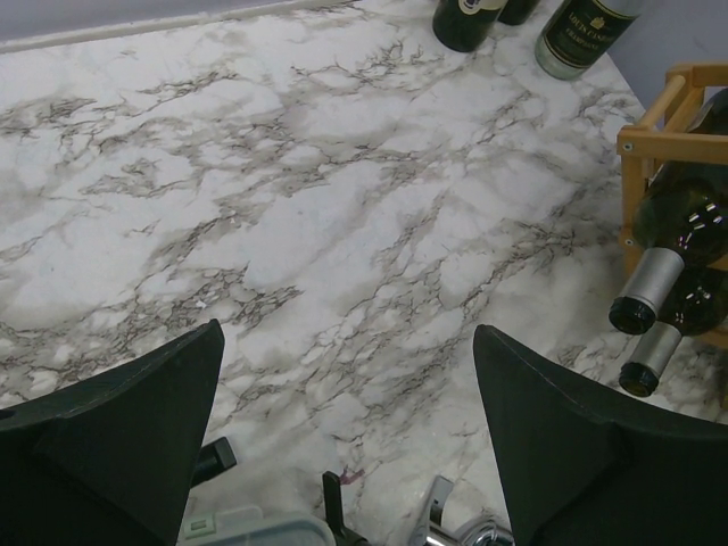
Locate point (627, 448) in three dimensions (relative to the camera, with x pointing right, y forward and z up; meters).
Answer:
(0.038, 0.064, -0.025)

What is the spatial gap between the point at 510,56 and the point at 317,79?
27.2cm

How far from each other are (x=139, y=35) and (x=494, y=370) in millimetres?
524

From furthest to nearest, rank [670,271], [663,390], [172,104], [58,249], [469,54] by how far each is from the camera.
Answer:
[469,54] > [663,390] > [172,104] > [58,249] > [670,271]

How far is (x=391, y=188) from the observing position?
484mm

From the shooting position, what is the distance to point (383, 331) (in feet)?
1.414

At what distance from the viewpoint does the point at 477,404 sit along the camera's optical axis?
0.431 metres

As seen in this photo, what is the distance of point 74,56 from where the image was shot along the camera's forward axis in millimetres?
444

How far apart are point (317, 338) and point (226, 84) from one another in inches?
11.42

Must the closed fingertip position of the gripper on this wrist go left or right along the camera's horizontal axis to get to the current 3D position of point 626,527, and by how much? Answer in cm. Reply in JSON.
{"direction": "right", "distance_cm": 4.7}

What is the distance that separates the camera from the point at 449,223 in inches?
19.19

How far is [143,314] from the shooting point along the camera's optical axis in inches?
15.08

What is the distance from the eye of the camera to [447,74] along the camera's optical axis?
0.556m

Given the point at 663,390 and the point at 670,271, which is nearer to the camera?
the point at 670,271

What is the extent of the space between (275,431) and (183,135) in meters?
0.301

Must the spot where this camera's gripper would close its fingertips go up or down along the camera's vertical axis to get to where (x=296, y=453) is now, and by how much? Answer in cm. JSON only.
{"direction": "down", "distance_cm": 13.0}

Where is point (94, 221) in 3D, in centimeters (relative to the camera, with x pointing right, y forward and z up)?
(-24.5, 39.7, 5.2)

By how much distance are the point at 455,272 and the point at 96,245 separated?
1.125ft

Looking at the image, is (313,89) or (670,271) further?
(313,89)

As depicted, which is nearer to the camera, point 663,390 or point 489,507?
point 489,507

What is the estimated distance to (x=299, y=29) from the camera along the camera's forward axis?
523 millimetres

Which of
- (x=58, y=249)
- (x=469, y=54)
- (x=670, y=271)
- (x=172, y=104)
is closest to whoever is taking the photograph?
(x=670, y=271)

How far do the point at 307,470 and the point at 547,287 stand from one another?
1.035ft

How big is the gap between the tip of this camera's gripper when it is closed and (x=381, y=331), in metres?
0.284

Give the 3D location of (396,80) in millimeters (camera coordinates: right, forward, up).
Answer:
(34, 533, 238)

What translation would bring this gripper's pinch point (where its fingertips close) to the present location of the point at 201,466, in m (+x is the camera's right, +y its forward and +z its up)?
(-0.120, 0.188, -0.125)

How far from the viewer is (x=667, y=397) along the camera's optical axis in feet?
1.592
